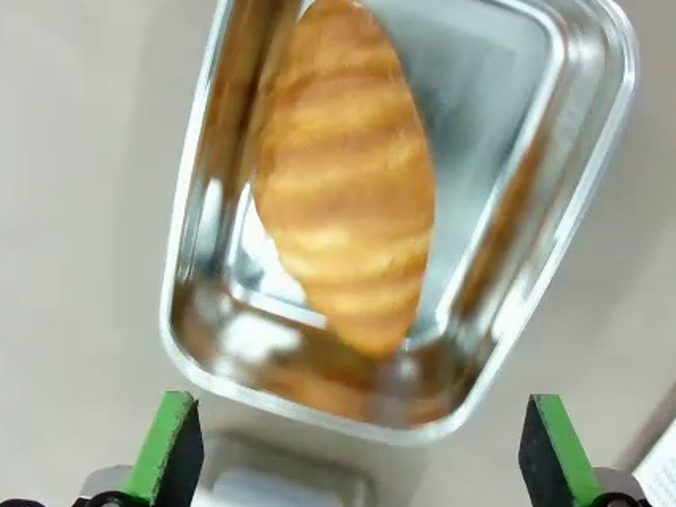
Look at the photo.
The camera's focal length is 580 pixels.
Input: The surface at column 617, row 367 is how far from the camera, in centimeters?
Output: Approximately 26.6cm.
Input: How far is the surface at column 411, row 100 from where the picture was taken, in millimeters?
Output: The camera is 198mm from the surface at column 411, row 100.
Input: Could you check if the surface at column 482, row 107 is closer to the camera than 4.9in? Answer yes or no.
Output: no
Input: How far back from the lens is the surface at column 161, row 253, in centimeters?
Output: Close to 26.5cm.
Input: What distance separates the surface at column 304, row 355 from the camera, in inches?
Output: I'd say 9.8in.
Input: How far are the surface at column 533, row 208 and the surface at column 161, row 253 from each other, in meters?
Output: It comes to 0.168m.
